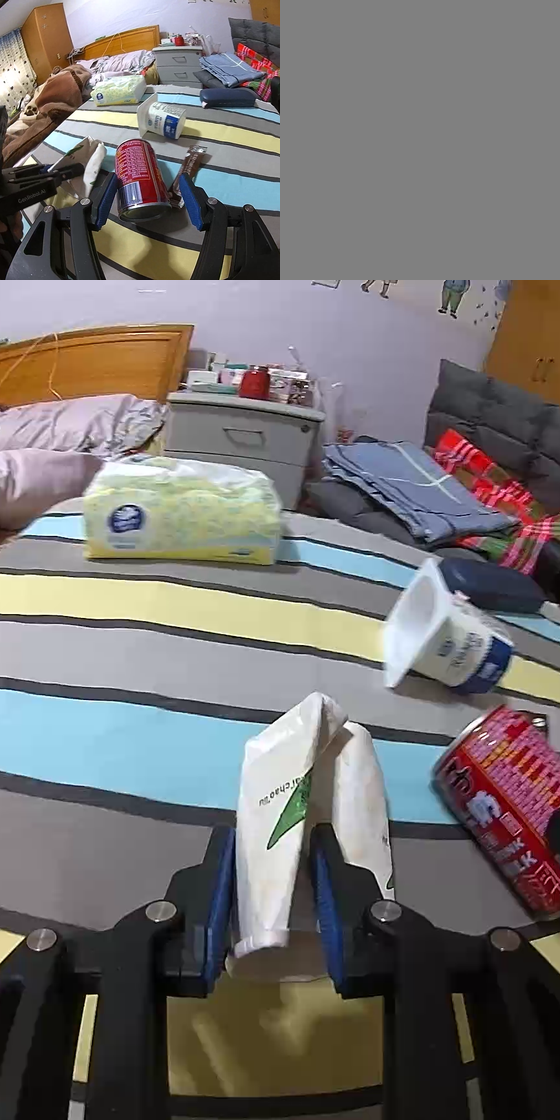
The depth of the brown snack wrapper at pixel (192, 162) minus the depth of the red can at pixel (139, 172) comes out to 1.6 inches.
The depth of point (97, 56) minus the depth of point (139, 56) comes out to 17.8 inches.
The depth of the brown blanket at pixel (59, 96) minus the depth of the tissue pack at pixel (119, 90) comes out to 10.7 inches.
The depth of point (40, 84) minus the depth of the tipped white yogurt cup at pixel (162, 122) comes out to 57.6 inches.
